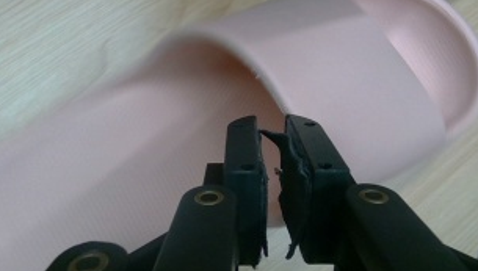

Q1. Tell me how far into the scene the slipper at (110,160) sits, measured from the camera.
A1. 6.9 inches

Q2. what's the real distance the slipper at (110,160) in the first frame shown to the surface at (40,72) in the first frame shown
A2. 2.3 inches

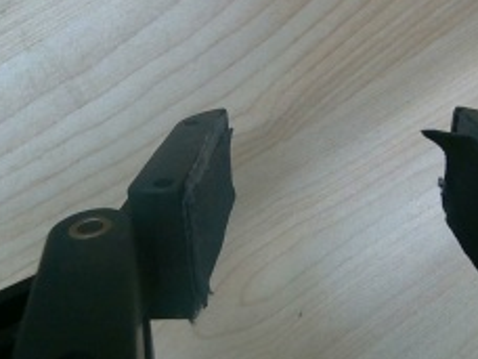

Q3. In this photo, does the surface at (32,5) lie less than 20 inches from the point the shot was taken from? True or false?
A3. true

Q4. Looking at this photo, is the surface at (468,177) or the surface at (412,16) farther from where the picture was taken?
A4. the surface at (412,16)

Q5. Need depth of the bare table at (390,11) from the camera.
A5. 7.4 inches

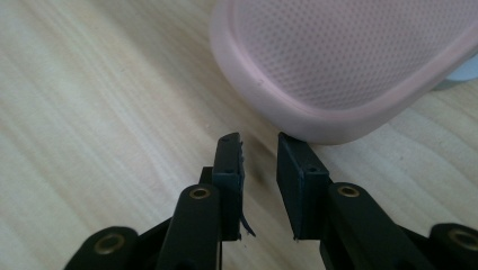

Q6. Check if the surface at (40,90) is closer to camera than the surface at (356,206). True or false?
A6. false

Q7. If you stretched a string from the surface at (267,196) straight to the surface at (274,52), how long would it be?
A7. 2.9 inches

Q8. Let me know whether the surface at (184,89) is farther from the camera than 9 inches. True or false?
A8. false

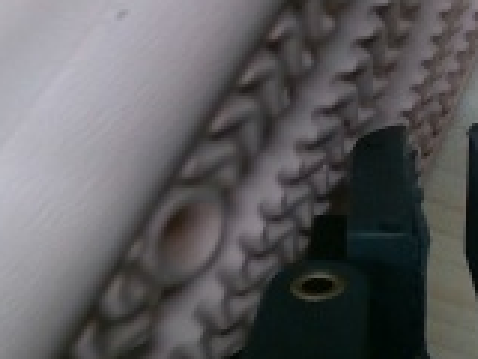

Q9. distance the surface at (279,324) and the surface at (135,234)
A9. 0.9 inches

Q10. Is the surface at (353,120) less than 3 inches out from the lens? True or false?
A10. false

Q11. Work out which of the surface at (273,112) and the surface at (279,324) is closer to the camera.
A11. the surface at (279,324)

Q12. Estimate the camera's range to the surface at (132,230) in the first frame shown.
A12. 6.7 inches

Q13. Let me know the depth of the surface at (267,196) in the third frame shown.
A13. 4.8 inches

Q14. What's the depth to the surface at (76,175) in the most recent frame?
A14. 3.0 inches

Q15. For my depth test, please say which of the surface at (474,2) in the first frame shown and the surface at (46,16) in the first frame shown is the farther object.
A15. the surface at (474,2) in the first frame shown

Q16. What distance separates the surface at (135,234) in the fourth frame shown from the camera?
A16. 3.1 inches

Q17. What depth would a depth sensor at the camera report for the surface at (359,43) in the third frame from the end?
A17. 7.4 inches

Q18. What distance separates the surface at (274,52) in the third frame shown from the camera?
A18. 2.8 inches

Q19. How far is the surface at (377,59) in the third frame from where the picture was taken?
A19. 3.7 inches

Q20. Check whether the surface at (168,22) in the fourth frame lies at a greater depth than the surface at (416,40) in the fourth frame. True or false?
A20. false

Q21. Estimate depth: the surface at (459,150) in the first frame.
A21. 7.8 inches

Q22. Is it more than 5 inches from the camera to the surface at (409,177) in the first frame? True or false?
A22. true

